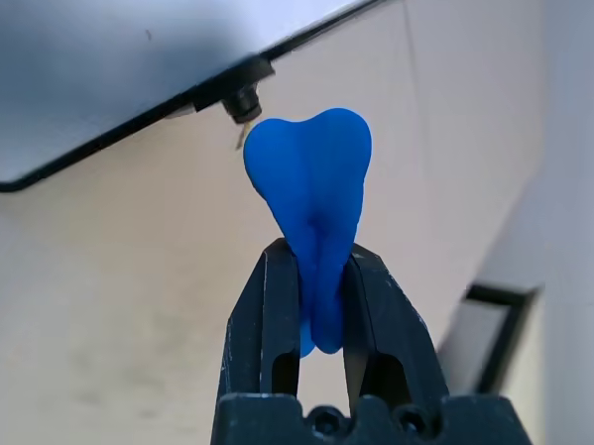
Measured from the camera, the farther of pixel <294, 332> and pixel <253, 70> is pixel <253, 70>.
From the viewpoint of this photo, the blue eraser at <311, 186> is 104 millimetres away.
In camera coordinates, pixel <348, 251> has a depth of 105 millimetres.
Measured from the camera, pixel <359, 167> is 102 millimetres away.
